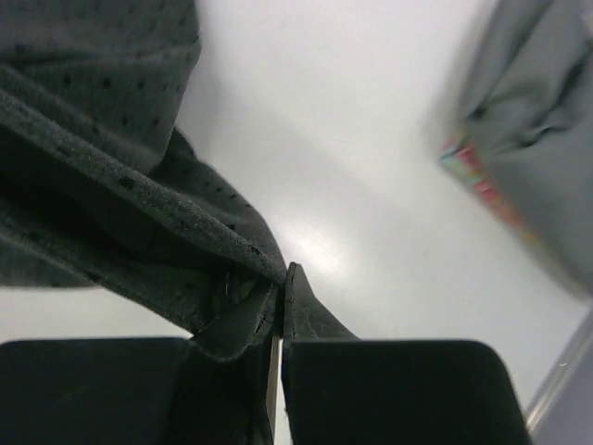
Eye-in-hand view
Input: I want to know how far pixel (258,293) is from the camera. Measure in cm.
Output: 10.9cm
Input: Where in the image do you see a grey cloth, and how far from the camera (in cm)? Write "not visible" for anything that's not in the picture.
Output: (537,139), 29.5cm
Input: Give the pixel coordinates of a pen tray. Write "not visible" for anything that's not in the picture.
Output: not visible
